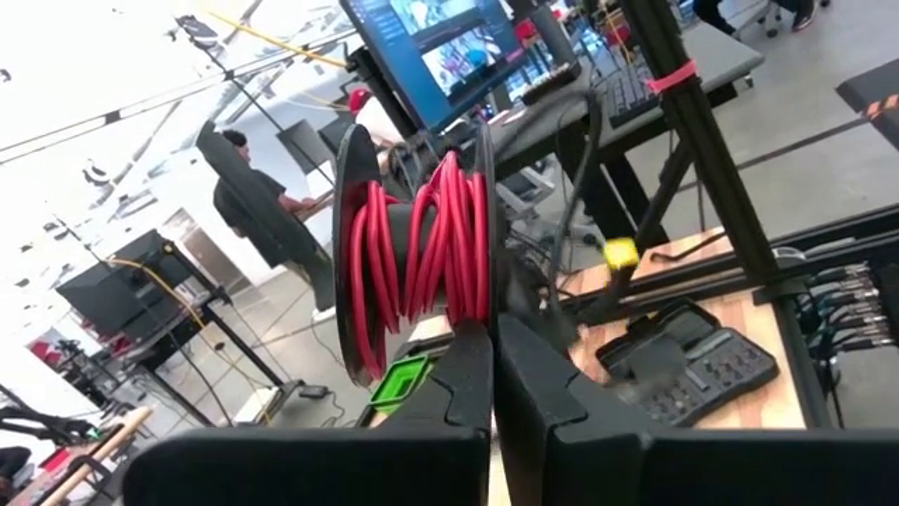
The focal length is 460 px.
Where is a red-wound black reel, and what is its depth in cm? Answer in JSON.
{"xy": [360, 198], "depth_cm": 11.9}
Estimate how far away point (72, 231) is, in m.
3.314
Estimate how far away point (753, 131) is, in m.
2.639
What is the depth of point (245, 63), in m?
4.444
